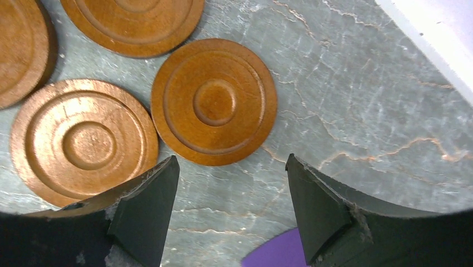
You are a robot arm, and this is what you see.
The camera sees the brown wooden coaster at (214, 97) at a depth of 21.2 centimeters.
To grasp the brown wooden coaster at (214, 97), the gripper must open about 10.8 centimeters.
